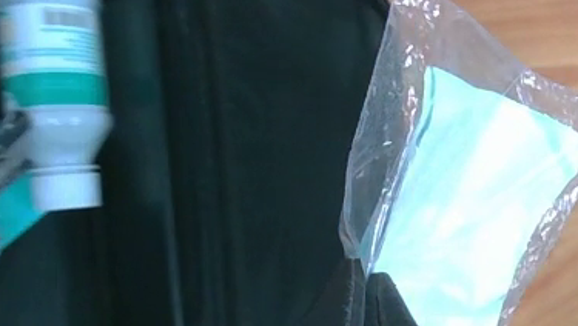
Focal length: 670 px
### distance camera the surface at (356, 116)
About 0.415m from the camera.

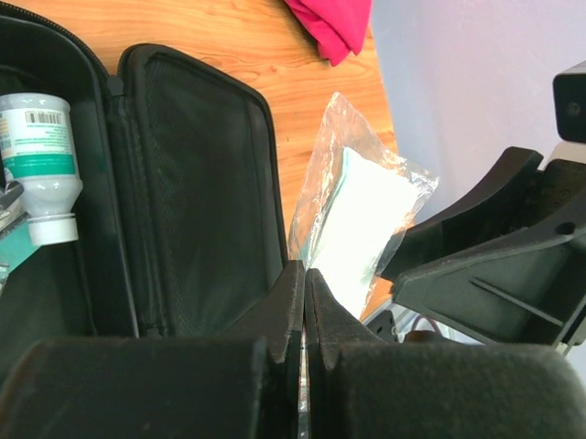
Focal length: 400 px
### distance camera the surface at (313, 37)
About 0.556m from the camera.

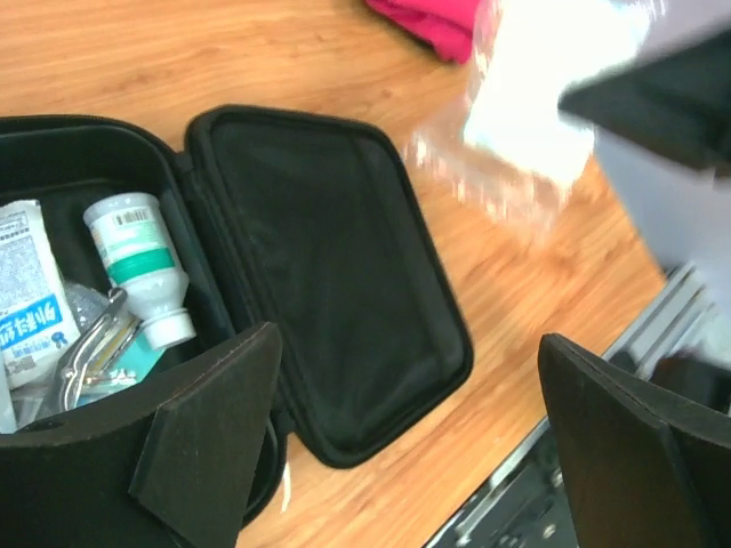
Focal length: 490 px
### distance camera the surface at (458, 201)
About 0.516m from the camera.

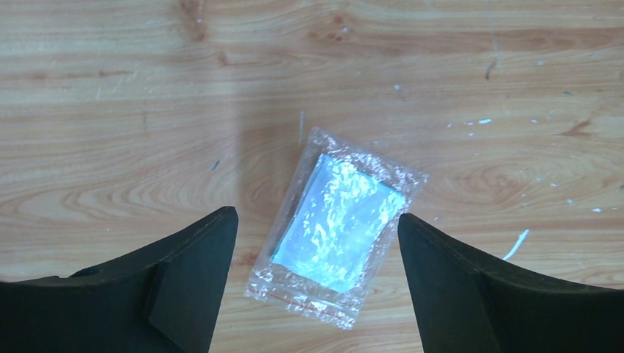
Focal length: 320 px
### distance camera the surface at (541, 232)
About 0.252m from the camera.

